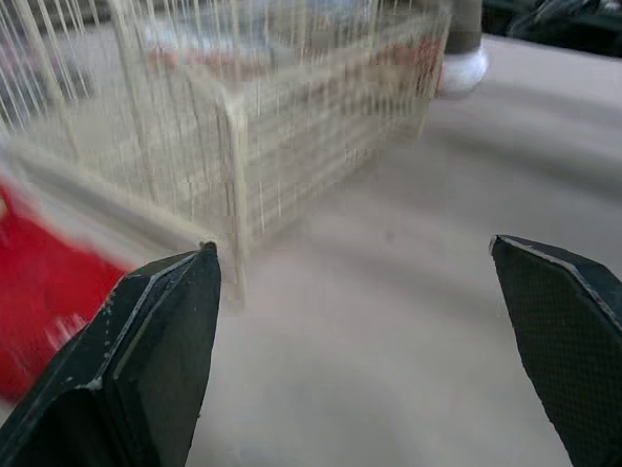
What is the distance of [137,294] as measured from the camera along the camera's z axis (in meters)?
0.069

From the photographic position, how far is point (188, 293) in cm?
7.8

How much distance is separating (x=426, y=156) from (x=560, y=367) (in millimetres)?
308

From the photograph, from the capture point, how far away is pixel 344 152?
0.334 meters

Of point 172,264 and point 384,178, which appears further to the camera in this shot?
point 384,178

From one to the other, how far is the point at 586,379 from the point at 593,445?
0.034ft

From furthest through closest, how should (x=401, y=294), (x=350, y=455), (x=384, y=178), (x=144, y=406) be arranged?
(x=384, y=178), (x=401, y=294), (x=350, y=455), (x=144, y=406)

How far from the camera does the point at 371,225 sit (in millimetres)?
282

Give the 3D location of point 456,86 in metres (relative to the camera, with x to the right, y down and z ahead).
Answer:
(0.173, -0.174, 0.480)

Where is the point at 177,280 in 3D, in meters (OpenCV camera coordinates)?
(-0.024, 0.008, 0.075)

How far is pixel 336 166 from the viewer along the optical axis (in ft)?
1.074

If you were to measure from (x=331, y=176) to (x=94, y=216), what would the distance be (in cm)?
17.0

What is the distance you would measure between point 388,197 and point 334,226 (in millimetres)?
57

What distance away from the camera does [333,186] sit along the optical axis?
0.315 metres

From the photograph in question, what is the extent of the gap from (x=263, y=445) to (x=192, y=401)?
0.322ft

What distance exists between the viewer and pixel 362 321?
0.702 feet

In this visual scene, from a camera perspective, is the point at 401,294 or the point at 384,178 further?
the point at 384,178

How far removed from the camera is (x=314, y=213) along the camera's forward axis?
0.287 metres

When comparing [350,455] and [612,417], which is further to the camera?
[350,455]

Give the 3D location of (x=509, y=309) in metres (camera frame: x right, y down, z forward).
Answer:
(0.046, 0.017, 0.094)

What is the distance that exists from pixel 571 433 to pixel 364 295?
159mm

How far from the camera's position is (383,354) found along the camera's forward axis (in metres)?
0.195

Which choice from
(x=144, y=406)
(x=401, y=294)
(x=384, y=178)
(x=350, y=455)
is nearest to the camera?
(x=144, y=406)
